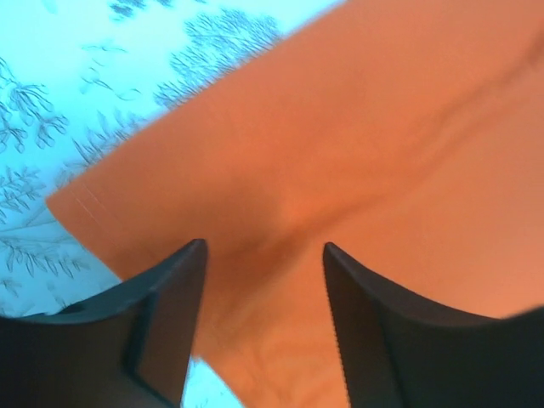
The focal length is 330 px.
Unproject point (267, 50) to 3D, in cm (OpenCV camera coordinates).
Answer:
(0.1, -7.6, 16.2)

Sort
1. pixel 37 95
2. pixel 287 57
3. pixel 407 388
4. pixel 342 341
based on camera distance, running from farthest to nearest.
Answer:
pixel 287 57 > pixel 37 95 > pixel 342 341 > pixel 407 388

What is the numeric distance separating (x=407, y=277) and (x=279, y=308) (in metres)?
0.097

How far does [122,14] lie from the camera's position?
13.8 centimetres

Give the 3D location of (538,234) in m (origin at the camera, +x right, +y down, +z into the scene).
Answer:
(0.226, 0.022, 0.272)

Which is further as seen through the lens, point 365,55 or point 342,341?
point 365,55

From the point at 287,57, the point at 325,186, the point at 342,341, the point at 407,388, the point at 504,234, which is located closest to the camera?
the point at 407,388

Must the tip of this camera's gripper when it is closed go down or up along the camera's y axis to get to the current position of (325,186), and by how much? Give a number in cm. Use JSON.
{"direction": "up", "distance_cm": 3.0}

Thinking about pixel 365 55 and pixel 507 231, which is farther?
pixel 507 231

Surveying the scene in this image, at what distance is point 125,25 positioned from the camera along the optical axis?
13.9 centimetres

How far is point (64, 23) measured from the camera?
0.132 metres

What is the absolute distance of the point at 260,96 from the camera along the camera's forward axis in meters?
0.166

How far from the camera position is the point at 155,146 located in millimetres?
154

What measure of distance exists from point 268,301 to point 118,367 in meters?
0.137

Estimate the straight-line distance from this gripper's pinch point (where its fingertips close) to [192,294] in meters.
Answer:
0.040

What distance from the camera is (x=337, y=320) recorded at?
0.377 ft

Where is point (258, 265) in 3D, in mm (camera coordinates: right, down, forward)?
(-4, 33, 186)

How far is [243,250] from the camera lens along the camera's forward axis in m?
0.180

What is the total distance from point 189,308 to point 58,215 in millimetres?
78

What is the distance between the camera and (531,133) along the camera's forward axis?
0.792 ft

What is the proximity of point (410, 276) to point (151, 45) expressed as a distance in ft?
0.694

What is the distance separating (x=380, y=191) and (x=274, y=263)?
0.078 metres

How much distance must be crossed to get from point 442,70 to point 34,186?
22.8cm

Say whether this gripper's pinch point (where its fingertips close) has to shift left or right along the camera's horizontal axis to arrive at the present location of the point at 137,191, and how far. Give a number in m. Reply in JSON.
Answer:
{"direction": "left", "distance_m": 0.058}

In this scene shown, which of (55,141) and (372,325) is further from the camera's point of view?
(55,141)

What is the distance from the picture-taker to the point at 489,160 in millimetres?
232

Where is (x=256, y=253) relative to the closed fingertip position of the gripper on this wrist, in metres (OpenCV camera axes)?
(-0.004, 0.008, 0.034)
